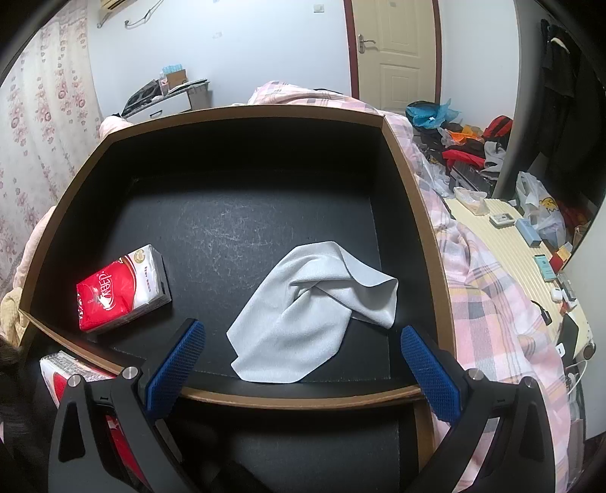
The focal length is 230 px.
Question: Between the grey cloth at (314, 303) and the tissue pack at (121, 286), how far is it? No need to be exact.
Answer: about 17 centimeters

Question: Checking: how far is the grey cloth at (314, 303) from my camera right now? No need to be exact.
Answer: about 18 centimeters

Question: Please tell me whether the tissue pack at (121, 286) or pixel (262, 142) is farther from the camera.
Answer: pixel (262, 142)

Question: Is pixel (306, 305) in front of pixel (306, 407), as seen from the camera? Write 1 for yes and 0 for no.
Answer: 0

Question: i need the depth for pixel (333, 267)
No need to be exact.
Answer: about 18 centimeters

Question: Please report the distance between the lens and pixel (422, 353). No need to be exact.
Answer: about 8 centimeters

